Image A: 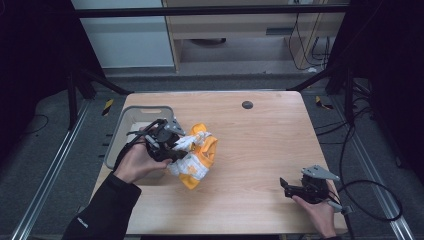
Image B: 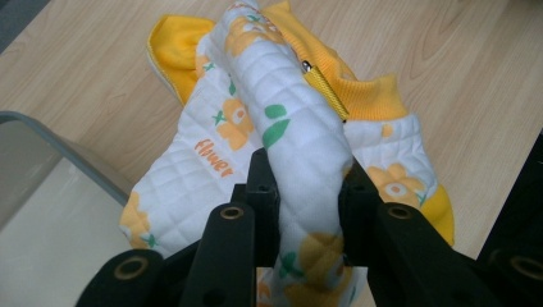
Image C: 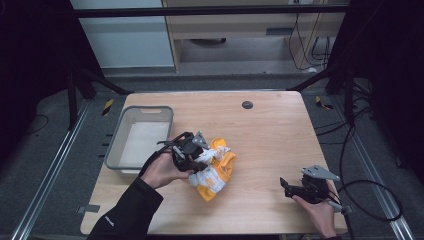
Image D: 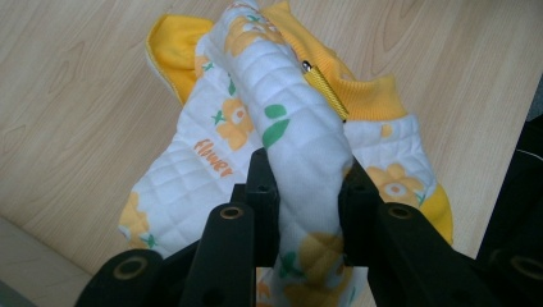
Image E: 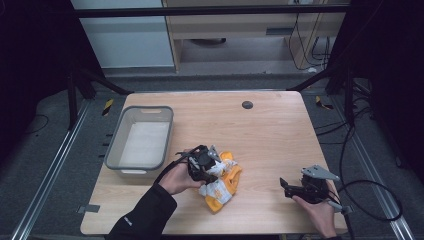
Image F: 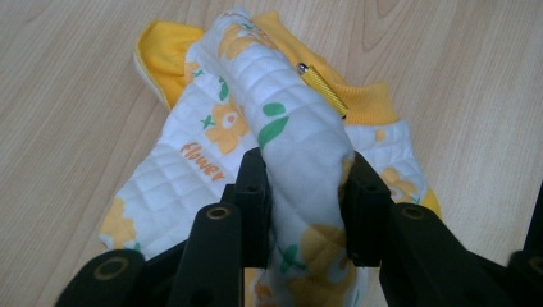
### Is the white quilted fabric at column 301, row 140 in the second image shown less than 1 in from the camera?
No.

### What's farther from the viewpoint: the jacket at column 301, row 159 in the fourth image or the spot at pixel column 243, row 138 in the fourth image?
The spot at pixel column 243, row 138 in the fourth image sits farther back.

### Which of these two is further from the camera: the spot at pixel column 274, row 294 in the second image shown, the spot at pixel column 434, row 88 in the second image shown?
The spot at pixel column 434, row 88 in the second image shown is deeper.

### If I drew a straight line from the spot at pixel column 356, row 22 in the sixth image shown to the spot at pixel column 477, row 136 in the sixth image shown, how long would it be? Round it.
Around 4 in, point to point.

